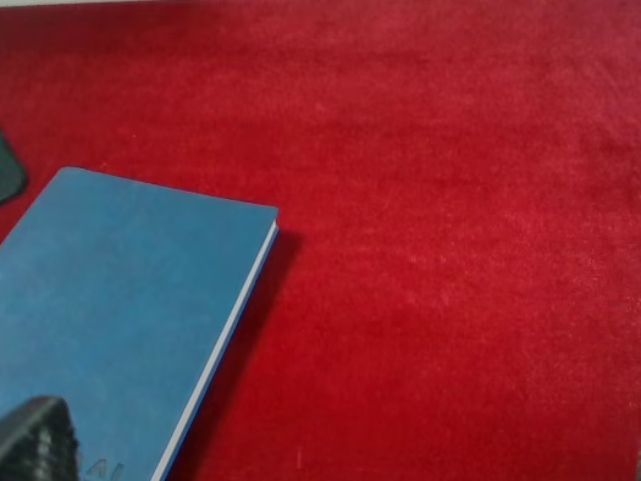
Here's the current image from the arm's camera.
the point at x=368, y=365 depth value = 0.413 meters.
the point at x=258, y=175 depth value = 0.517 meters.
the point at x=111, y=331 depth value = 0.413 meters.
the point at x=42, y=260 depth value = 0.448 meters.
the point at x=344, y=245 depth value = 0.472 meters.
the point at x=3, y=261 depth value = 0.449 meters.
the point at x=237, y=0 z-depth = 0.662 meters.
